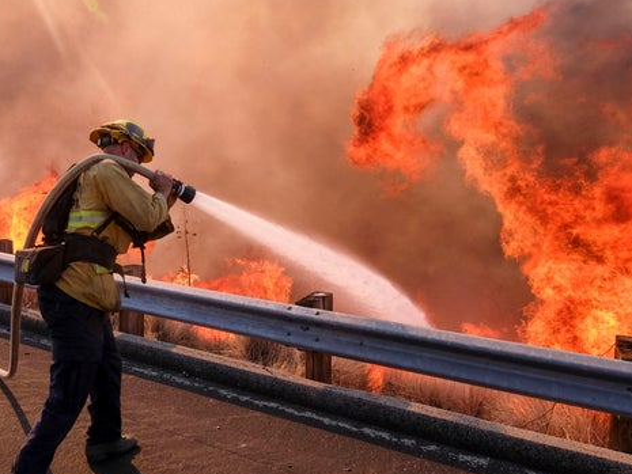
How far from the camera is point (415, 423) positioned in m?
3.55

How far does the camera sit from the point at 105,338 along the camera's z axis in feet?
10.8

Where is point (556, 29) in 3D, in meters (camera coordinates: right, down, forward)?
(6.75, -5.83, 15.67)

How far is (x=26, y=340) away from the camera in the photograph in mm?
5623

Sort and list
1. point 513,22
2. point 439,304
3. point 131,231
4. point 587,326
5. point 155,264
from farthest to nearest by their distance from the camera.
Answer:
point 155,264 → point 439,304 → point 513,22 → point 587,326 → point 131,231

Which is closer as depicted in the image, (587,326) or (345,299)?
(587,326)

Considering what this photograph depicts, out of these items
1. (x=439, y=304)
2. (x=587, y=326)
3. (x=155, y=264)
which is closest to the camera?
(x=587, y=326)

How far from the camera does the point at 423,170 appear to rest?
19154mm

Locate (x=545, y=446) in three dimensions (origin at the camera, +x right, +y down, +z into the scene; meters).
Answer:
(1.29, 1.18, 3.11)

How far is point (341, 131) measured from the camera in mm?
21545

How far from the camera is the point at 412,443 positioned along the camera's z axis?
3437mm

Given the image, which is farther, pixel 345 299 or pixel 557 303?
pixel 345 299

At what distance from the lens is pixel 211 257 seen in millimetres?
22558

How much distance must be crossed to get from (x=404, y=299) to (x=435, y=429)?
15.8 meters

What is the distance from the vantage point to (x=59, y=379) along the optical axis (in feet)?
9.62

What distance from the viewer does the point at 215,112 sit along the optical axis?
78.6 ft

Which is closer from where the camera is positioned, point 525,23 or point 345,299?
point 525,23

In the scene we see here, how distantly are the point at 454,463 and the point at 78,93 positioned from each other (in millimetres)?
27642

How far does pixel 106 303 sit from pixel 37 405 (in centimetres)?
158

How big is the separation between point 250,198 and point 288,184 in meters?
1.59

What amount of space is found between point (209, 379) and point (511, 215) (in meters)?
10.5

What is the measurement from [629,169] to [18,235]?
46.1 feet

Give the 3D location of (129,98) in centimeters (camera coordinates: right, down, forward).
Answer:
(-808, -606, 2619)
